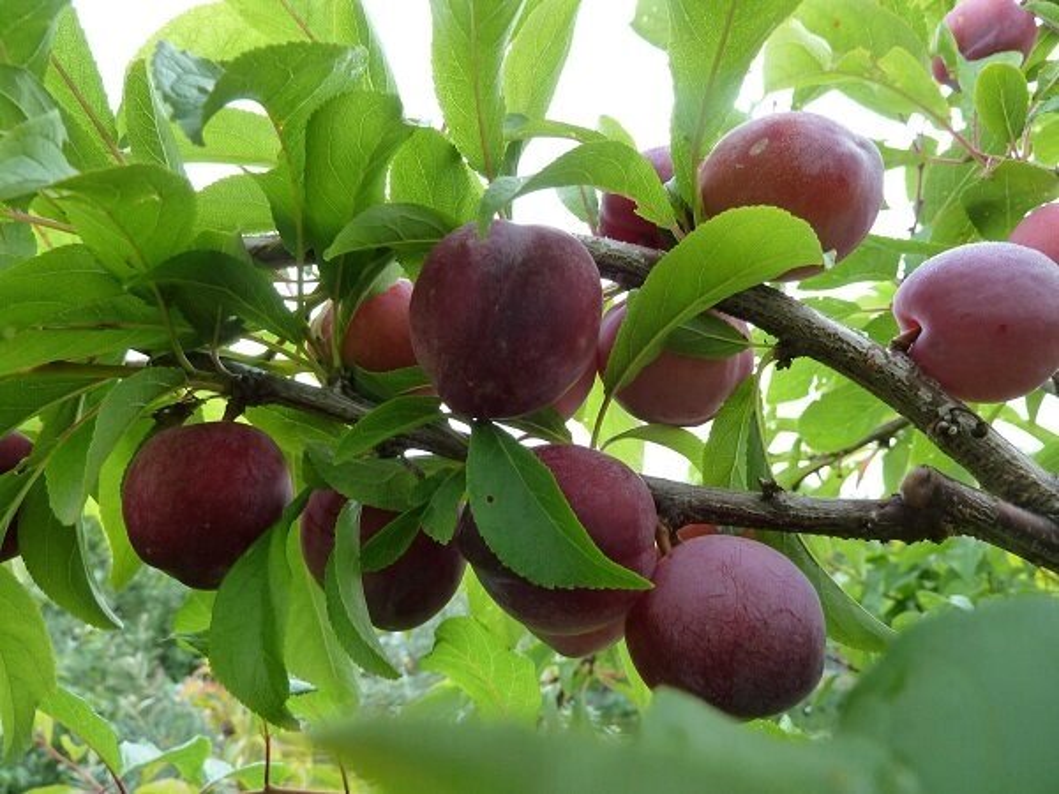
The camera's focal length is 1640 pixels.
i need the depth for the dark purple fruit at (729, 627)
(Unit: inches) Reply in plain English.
In this image, the depth of the dark purple fruit at (729, 627) is roughly 14.1 in.
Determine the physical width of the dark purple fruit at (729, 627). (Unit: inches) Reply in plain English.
The breadth of the dark purple fruit at (729, 627) is about 1.7 in.
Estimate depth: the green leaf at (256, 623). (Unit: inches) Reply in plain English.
The green leaf at (256, 623) has a depth from the camera of 15.0 in.
